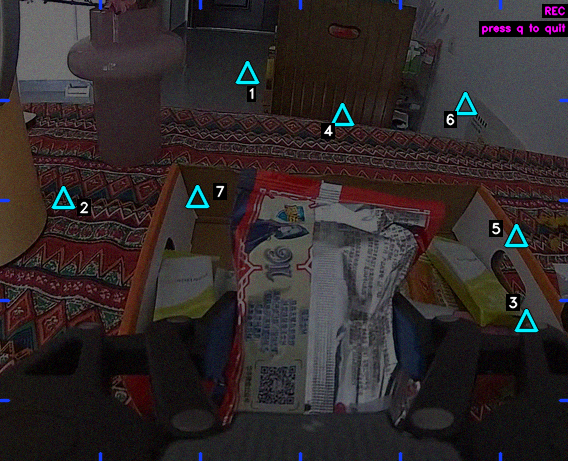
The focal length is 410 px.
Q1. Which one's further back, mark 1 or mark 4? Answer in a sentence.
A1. Mark 1 sits farther back.

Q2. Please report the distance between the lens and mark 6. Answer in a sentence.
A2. I'd estimate 61.9 inches.

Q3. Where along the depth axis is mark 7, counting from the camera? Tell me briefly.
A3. Roughly 16.0 inches from the viewpoint.

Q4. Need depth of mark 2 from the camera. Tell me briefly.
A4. Maybe 17.1 inches.

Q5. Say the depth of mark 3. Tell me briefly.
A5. About 11.7 inches.

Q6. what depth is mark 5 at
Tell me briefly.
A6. Maybe 13.5 inches.

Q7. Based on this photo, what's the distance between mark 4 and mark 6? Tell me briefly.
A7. roughly 28.9 inches

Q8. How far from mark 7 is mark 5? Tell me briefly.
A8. Just about 12.5 inches.

